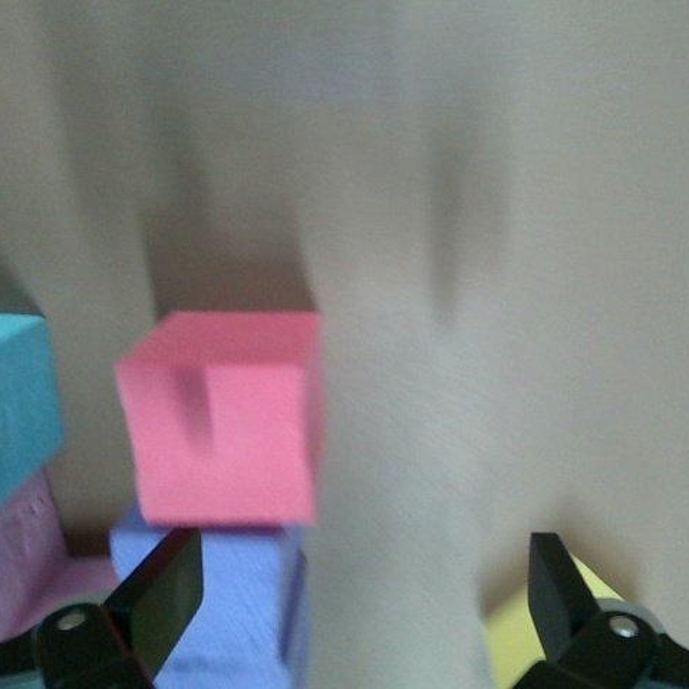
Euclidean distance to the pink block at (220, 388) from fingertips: 0.070 meters.
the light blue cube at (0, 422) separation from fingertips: 0.147 meters.
